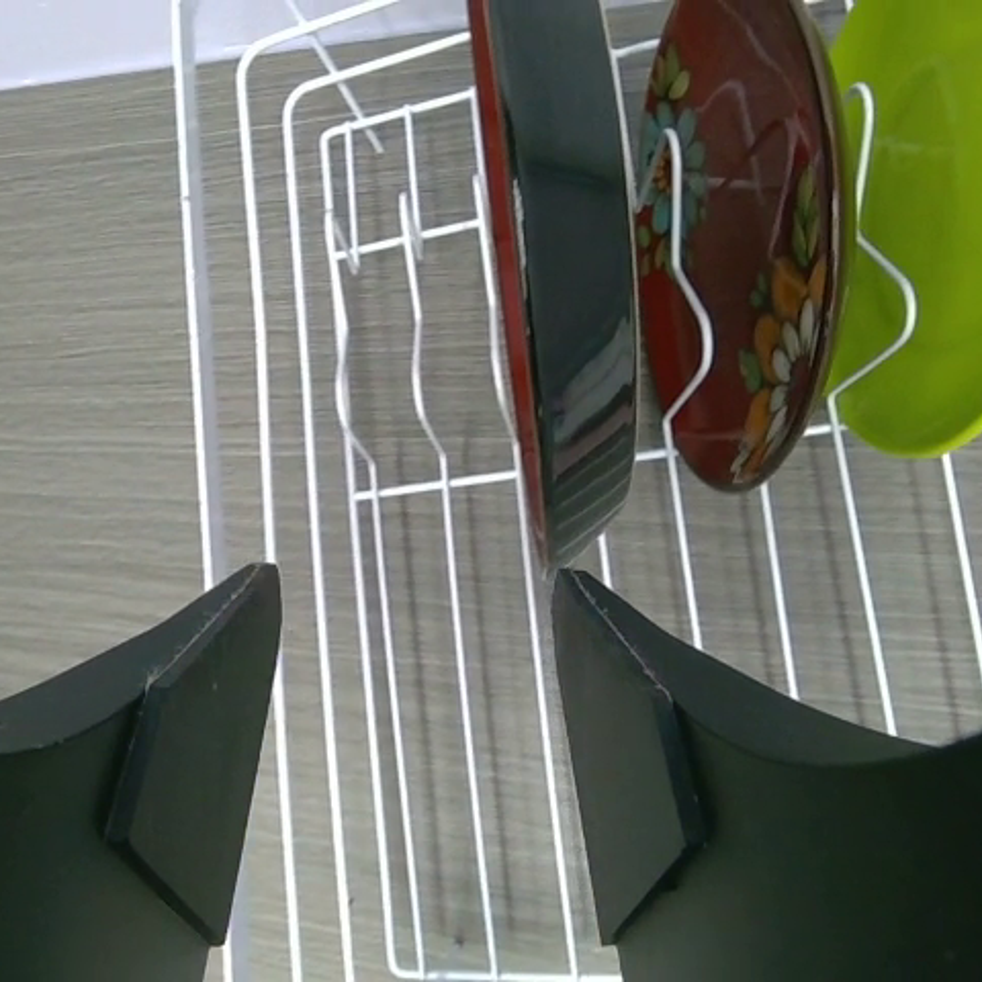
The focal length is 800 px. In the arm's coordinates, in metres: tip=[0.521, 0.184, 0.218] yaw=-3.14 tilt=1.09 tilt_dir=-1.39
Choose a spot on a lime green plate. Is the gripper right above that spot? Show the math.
Lime green plate: at (956, 226)
Where the gripper would land: (565, 616)
Error right in the image ≈ 0.129 m
Error up in the image ≈ 0.109 m
Image right, in the arm's axes = (cos(yaw), sin(yaw)) = (cos(-3.14), sin(-3.14)) = (-1.000, -0.002)
Image up, in the arm's axes = (-sin(yaw), cos(yaw)) = (0.002, -1.000)
Move = error right · image right + error up · image up = 0.129 · (-1.000, -0.002) + 0.109 · (0.002, -1.000) = (-0.129, -0.109) m
Target = tip + move = (0.521, 0.184) + (-0.129, -0.109) = (0.392, 0.075) m
Length of the move = √((-0.129)² + (-0.109)²) = 0.169 m
Lined up (within 0.02 m)? 0.169 ≥ 0.02, so no
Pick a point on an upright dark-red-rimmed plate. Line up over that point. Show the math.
Upright dark-red-rimmed plate: at (557, 266)
Where the gripper would land: (565, 616)
Error right in the image ≈ 0.028 m
Error up in the image ≈ 0.062 m
Image right, in the arm's axes = (cos(yaw), sin(yaw)) = (cos(-3.14), sin(-3.14)) = (-1.000, -0.002)
Image up, in the arm's axes = (-sin(yaw), cos(yaw)) = (0.002, -1.000)
Move = error right · image right + error up · image up = 0.028 · (-1.000, -0.002) + 0.062 · (0.002, -1.000) = (-0.028, -0.062) m
Target = tip + move = (0.521, 0.184) + (-0.028, -0.062) = (0.493, 0.122) m
Length of the move = √((-0.028)² + (-0.062)²) = 0.068 m
Already lined up (within 0.02 m)? 0.068 ≥ 0.02, so no
